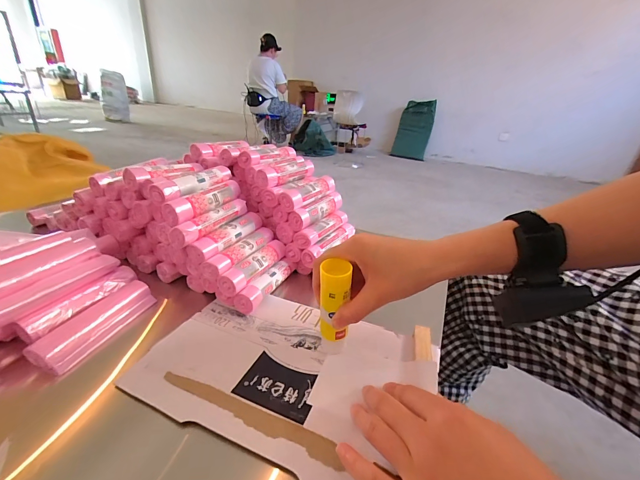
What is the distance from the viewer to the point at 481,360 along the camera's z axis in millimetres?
471

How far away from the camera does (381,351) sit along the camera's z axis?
0.331 metres

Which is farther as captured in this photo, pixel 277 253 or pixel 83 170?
pixel 83 170

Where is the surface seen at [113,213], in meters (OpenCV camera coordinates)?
(-0.291, -0.038, 0.428)

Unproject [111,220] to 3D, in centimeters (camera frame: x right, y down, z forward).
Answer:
(-29.6, -2.8, 43.1)

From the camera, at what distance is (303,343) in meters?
0.335

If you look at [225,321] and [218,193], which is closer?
[225,321]

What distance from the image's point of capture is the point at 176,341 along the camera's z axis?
32.2 cm

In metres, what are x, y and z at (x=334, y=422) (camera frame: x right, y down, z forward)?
(0.012, 0.153, 0.255)

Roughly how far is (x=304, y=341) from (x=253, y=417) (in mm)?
99

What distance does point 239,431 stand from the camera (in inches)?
9.53

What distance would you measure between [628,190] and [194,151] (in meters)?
0.542

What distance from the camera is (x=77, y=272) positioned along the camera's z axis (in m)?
0.354

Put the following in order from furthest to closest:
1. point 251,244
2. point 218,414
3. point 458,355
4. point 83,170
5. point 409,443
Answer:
point 83,170 > point 458,355 > point 251,244 > point 218,414 > point 409,443

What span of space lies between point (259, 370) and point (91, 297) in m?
0.225

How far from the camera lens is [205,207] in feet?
1.310

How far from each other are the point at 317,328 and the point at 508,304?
197mm

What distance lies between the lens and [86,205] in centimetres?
43.6

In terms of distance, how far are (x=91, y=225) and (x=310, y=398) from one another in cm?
40.1

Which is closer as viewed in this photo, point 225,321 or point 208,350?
point 208,350

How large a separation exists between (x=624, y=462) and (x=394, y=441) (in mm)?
854

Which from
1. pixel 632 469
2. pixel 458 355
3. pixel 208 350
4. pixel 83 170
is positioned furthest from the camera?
pixel 83 170

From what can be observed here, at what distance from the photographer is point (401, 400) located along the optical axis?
0.791ft
